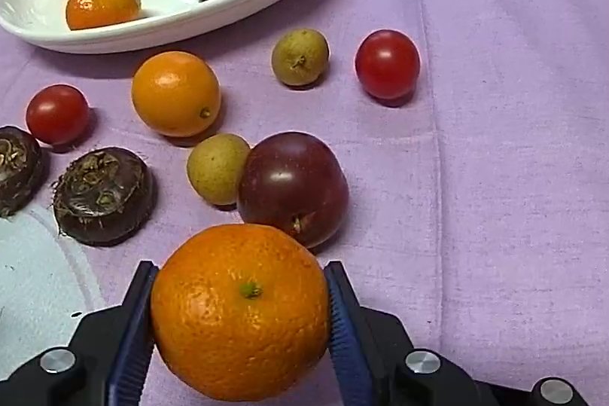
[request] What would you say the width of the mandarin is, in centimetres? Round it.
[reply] About 4 centimeters
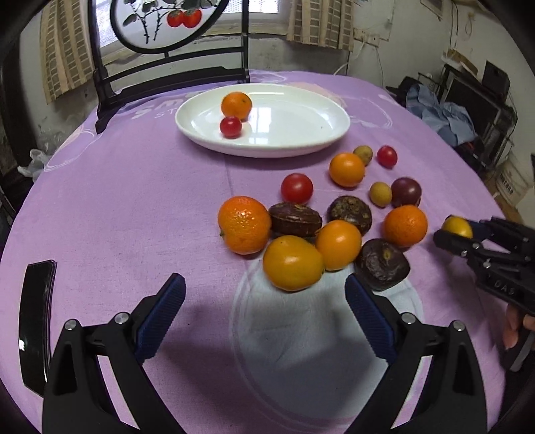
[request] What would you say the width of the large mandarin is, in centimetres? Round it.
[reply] About 4 centimeters
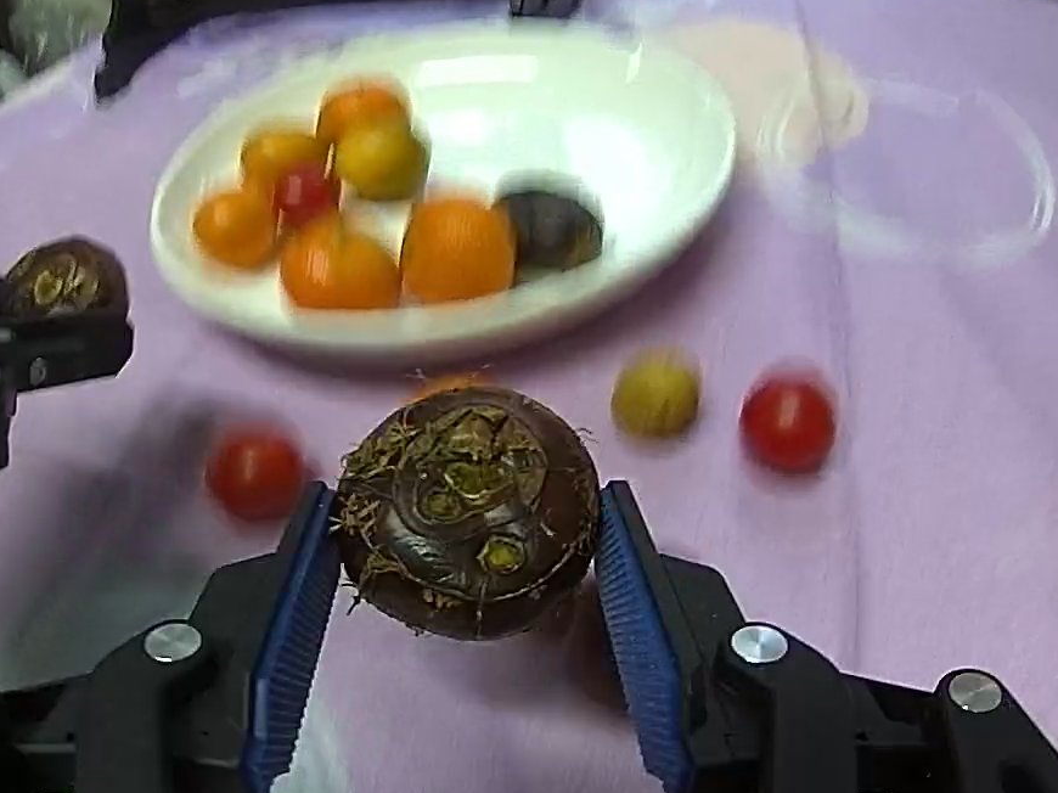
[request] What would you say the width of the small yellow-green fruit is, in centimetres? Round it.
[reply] About 3 centimeters
